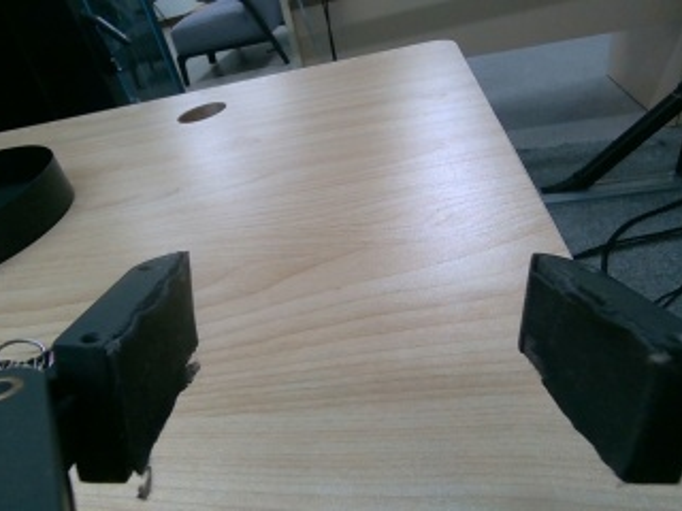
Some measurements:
How distant is the spot at (282, 322) from the spot at (472, 113)?
1. 0.41 m
2. 0.06 m
3. 0.11 m
4. 0.21 m
Answer:
4
Tell me how far it is between the spot at (241, 450) and the spot at (612, 118).
1. 2.73 m
2. 1.56 m
Answer:
2
What's the distance between the spot at (137, 30) and the spot at (11, 279)?
1. 1.01 m
2. 2.14 m
Answer:
1
So how far away from us is the spot at (241, 450) in this picture?
1. 0.15 m
2. 0.24 m
Answer:
1
Who's farther from the camera here, the spot at (282, 322) or the spot at (137, 30)?
1. the spot at (282, 322)
2. the spot at (137, 30)
Answer:
2
Tell me if the spot at (11, 279) is farther away than the spot at (612, 118).
1. No
2. Yes
Answer:
1
